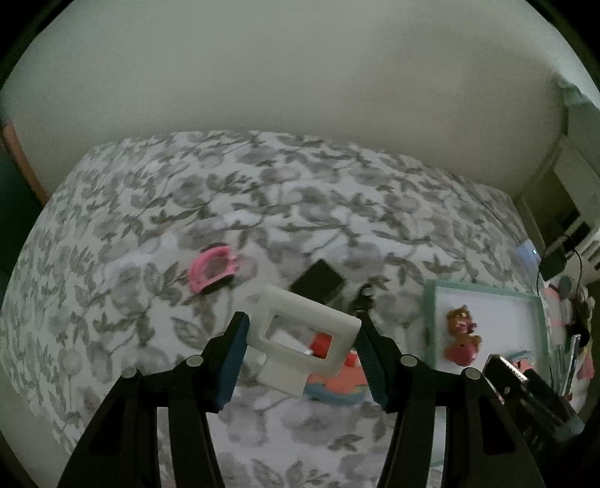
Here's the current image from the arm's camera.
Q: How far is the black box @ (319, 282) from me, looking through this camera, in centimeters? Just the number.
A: 25.0
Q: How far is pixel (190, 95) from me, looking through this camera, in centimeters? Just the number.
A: 38.9
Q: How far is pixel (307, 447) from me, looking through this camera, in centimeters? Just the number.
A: 18.1
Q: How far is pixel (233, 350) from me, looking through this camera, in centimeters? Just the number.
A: 8.5
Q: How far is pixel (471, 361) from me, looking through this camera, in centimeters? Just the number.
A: 19.7
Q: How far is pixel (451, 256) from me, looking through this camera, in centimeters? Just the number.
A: 30.9
